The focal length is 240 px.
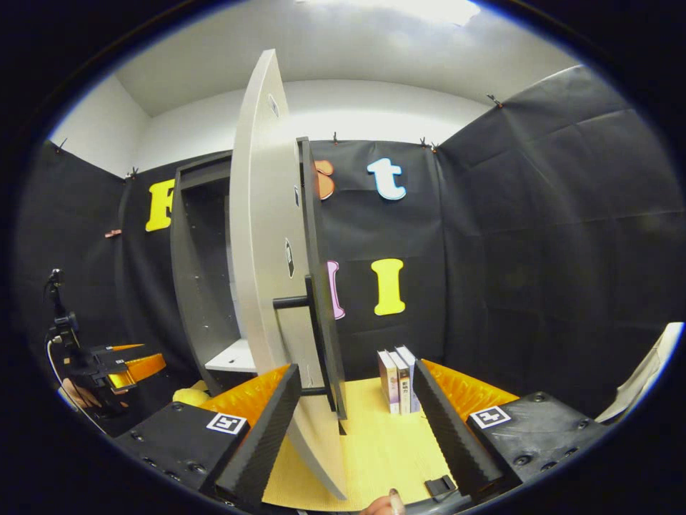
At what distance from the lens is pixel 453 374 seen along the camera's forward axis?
103 mm

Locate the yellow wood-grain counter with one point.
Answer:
[379, 451]

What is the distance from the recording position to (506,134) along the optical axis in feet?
1.964

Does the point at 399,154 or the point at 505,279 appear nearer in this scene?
the point at 505,279

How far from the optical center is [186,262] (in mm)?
515

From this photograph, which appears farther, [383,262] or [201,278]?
[383,262]

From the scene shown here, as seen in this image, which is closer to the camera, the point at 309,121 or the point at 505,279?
the point at 505,279

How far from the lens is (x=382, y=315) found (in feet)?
3.369

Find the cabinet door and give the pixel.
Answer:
[265, 243]

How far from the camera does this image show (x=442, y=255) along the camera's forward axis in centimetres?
105.8

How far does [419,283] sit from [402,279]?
0.287 ft

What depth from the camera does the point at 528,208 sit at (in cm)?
59.3

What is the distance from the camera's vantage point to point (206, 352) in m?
0.493

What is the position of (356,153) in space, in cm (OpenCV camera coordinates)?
(6.9, -62.9, 110.0)

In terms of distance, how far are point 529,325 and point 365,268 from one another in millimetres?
765

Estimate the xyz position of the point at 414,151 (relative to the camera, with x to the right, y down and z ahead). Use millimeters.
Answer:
(395, -680, 1109)

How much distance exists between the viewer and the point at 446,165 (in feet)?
3.286

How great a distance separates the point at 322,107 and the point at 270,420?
5.288 ft

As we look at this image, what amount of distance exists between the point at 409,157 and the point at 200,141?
1262 millimetres
